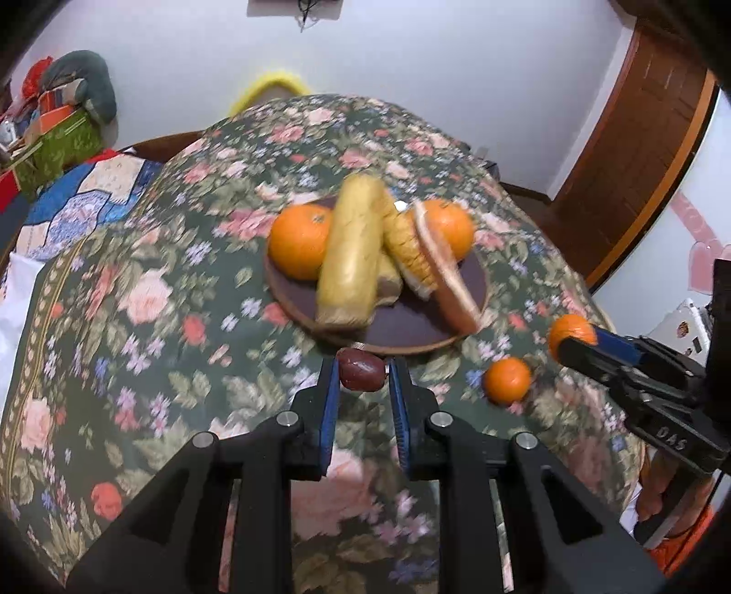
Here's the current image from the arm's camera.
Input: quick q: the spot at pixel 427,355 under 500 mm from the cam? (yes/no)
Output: yes
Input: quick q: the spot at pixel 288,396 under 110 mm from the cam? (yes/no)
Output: no
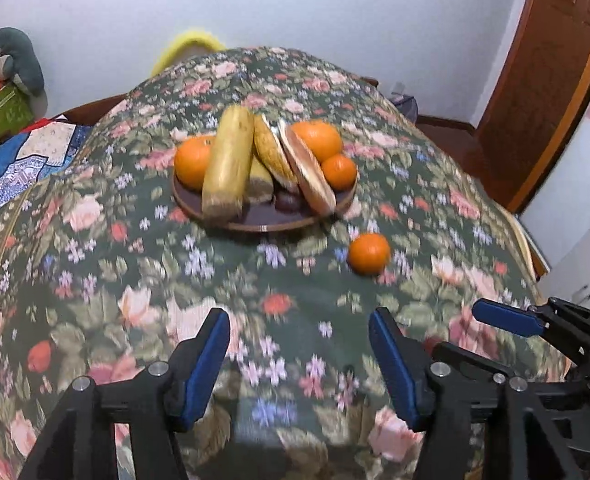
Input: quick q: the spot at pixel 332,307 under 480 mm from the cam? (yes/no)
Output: yes
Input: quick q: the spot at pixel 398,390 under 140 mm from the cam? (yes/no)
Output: yes
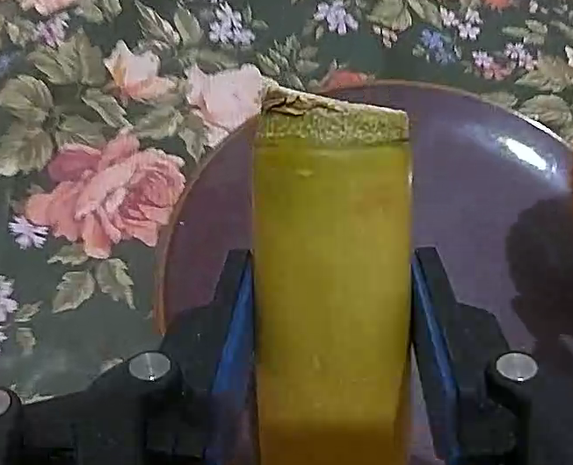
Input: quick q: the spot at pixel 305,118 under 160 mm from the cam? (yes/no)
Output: yes
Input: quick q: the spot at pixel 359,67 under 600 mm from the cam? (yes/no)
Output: yes
